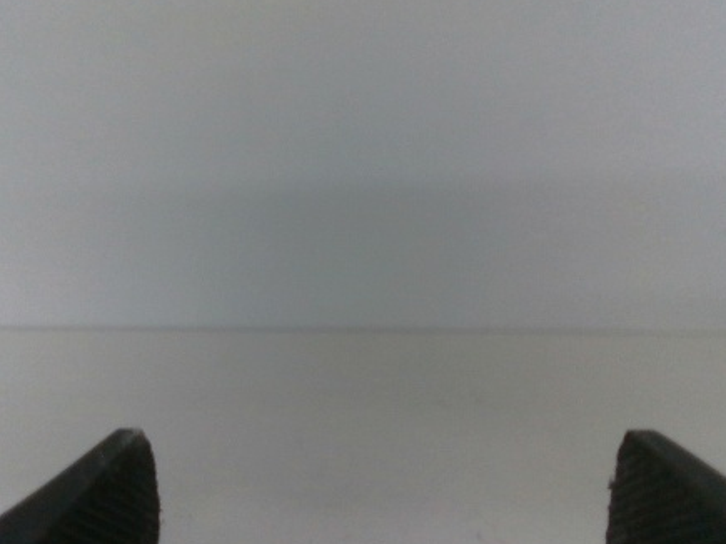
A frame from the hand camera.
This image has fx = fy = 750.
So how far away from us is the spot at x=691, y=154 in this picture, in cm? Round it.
around 61 centimetres
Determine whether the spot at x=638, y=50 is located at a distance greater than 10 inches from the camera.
yes
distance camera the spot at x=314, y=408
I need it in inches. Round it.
around 26 inches
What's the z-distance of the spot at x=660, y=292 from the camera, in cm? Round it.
around 69 centimetres
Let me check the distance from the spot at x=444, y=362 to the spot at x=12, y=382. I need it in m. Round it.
around 0.41 metres
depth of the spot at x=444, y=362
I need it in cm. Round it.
around 70 centimetres
